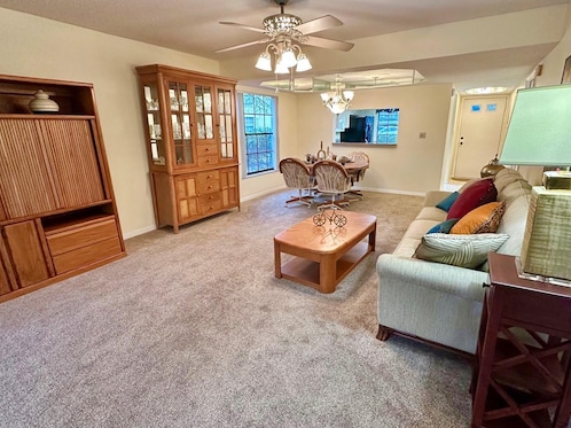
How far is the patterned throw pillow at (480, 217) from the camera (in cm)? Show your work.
Edge pixels: (449, 232), (503, 202)
Physical size ≈ 40.4 cm
Size in the image = √((503 - 449)² + (232 - 202)²) = 62 px
Focal length ≈ 290 px
Depth = focal length · physical size / size in the image = 290 · 40.4 / 62 = 189.0 cm
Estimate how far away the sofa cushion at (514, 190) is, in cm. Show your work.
Edge pixels: (498, 200), (530, 185)
Physical size ≈ 27.1 cm
Size in the image = √((530 - 498)² + (200 - 185)²) = 35 px
Depth = focal length · physical size / size in the image = 290 · 27.1 / 35 = 224.5 cm
